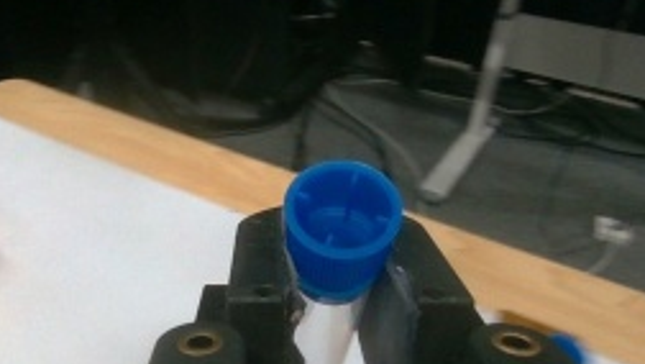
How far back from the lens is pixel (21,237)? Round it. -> Estimated at 40 centimetres.
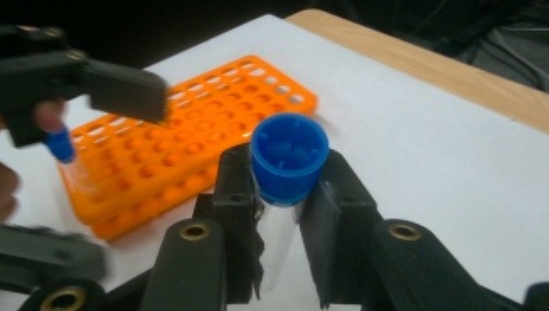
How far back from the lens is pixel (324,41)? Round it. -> Estimated at 54 centimetres.
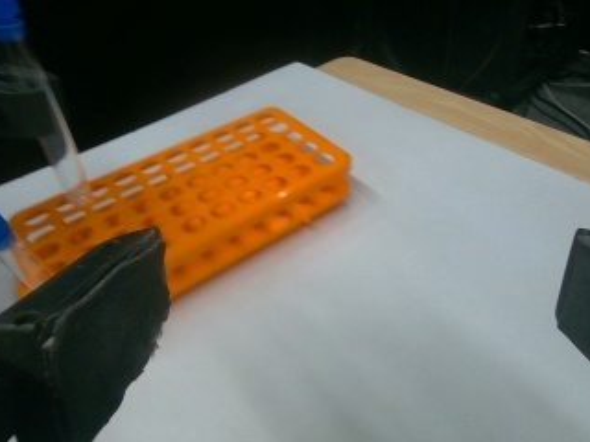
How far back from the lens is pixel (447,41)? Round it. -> Estimated at 138 centimetres.
